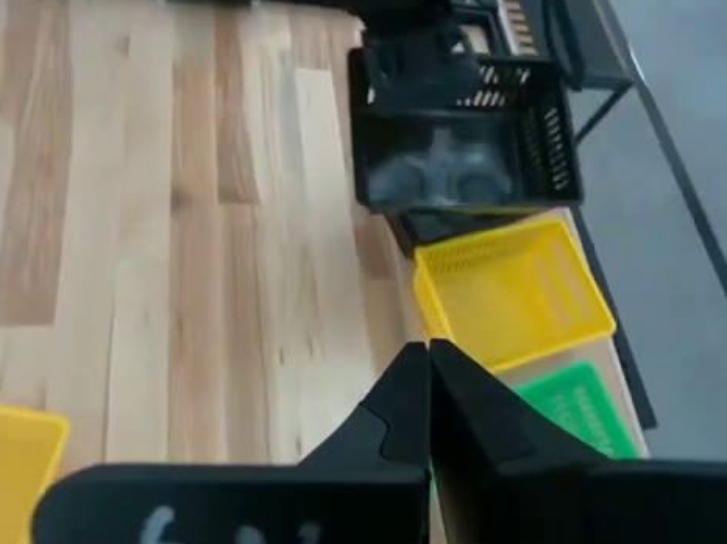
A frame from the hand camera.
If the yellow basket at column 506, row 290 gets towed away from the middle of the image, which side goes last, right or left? left
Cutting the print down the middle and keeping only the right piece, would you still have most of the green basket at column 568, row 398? yes
